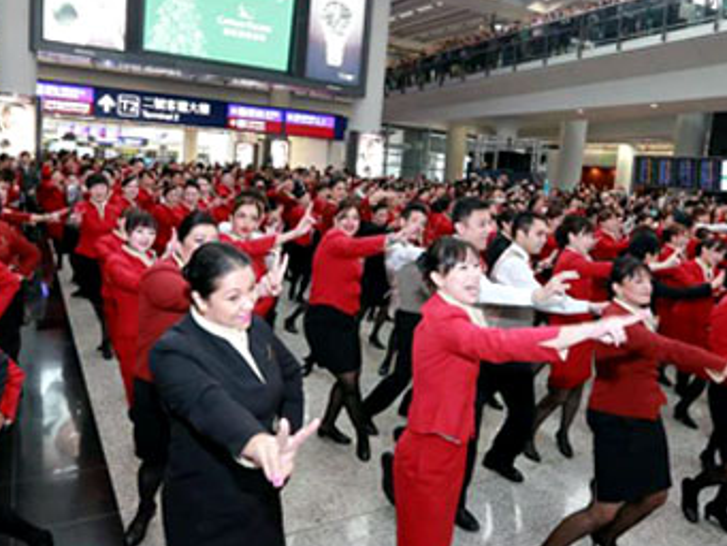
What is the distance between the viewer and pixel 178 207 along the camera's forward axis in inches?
260

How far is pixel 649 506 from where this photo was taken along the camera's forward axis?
2.79m

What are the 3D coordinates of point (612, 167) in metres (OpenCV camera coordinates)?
(13.32, -5.65, 32.38)

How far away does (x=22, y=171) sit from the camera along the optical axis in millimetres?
9794

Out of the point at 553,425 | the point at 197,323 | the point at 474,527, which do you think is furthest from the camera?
the point at 553,425

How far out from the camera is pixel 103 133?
19906 millimetres

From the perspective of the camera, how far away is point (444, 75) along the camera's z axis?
21.0 metres

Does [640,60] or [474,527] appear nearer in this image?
[474,527]

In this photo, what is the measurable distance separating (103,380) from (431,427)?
353 centimetres

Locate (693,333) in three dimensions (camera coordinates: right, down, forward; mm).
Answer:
(2700, 495, 4996)

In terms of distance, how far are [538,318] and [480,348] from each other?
3.34m

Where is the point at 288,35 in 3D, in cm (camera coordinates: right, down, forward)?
(-183, -581, 1457)

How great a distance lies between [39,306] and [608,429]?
250 inches

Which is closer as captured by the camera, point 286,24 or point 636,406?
point 636,406

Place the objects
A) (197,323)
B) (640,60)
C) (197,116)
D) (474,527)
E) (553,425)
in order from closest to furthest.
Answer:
(197,323)
(474,527)
(553,425)
(640,60)
(197,116)

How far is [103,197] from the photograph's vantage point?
18.2 feet

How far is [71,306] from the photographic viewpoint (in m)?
7.10

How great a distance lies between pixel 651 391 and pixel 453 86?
1949 centimetres

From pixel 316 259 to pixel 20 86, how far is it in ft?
34.6

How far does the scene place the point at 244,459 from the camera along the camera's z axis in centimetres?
142

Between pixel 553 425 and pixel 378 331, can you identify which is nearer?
pixel 553 425

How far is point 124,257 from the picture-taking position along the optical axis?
3472mm

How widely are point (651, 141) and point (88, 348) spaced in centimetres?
2614
